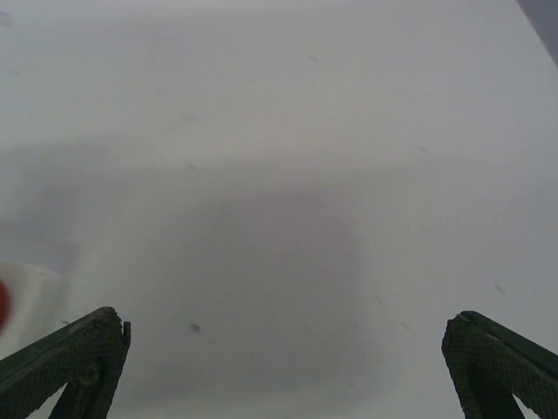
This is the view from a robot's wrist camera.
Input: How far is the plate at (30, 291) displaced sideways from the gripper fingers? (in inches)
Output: Left by 3.6 in
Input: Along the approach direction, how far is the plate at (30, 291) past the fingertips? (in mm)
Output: 27 mm
